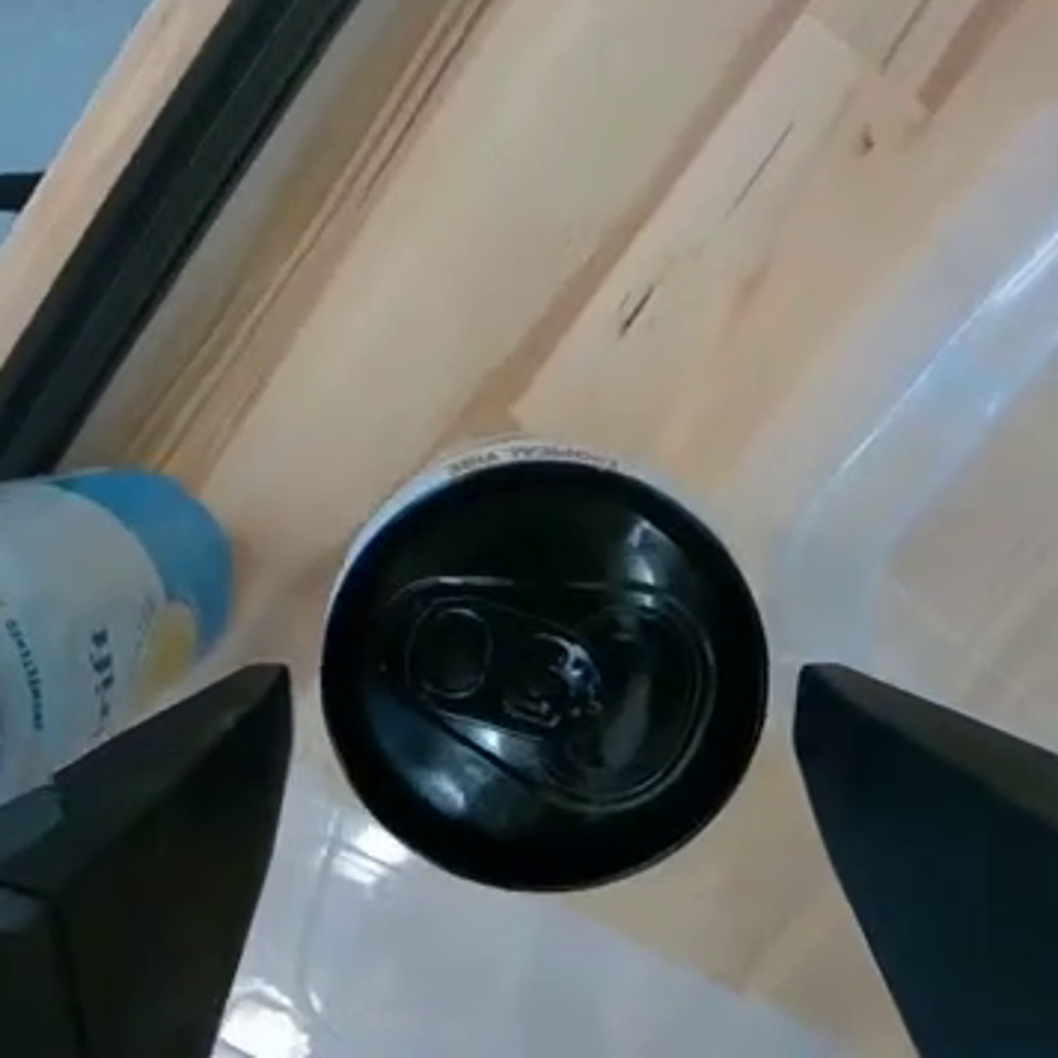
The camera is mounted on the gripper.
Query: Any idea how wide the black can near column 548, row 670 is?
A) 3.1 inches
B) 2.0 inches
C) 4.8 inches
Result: B
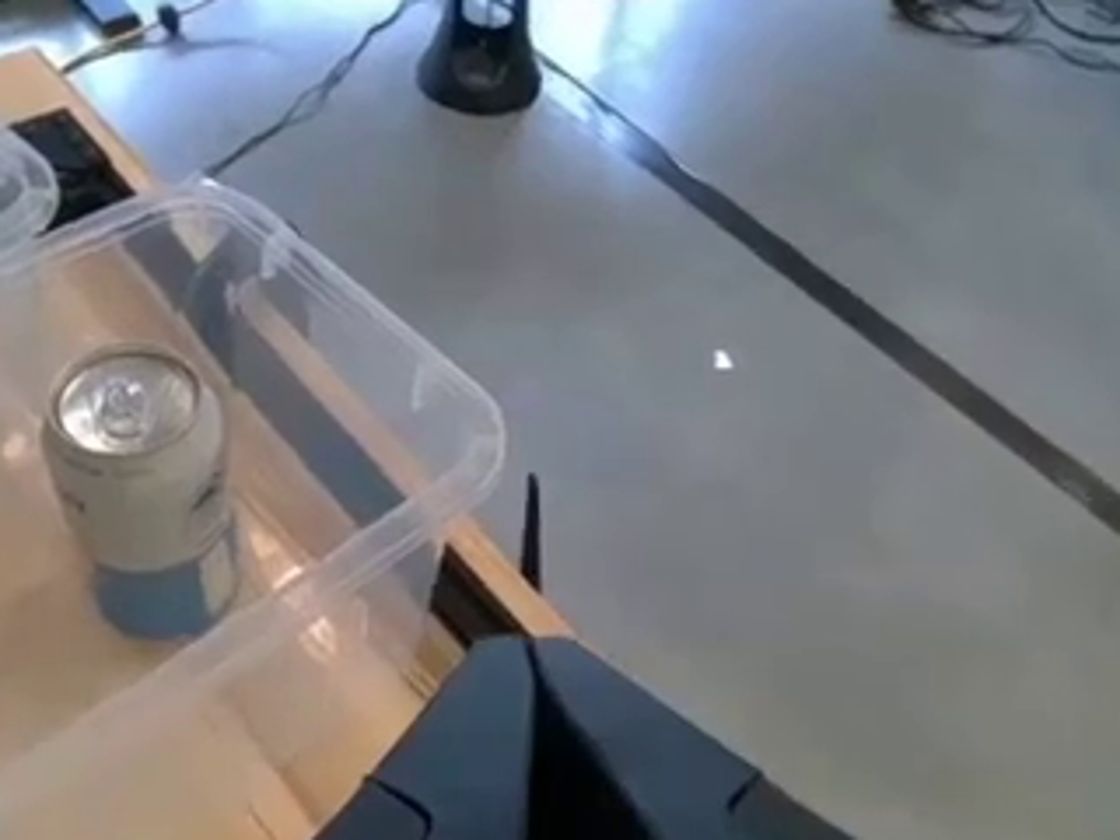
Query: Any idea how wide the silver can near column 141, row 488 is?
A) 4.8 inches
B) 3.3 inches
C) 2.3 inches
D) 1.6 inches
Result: C
